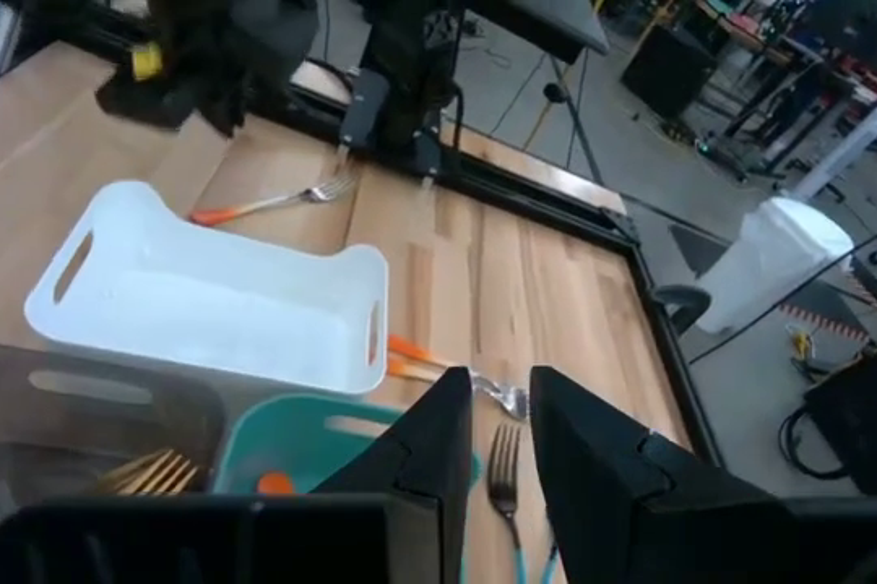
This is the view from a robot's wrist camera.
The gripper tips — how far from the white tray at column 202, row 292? 14.5 inches away.
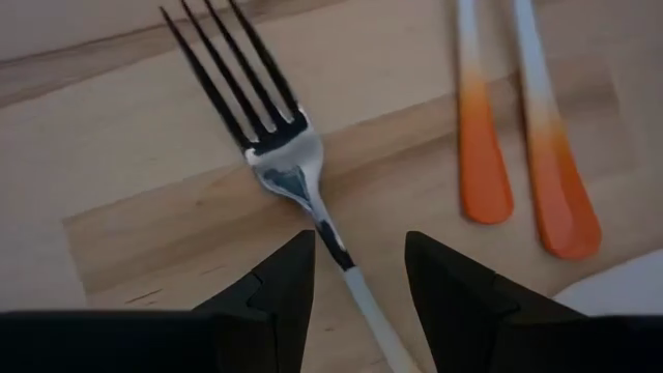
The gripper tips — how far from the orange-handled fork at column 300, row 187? 1.2 inches away.
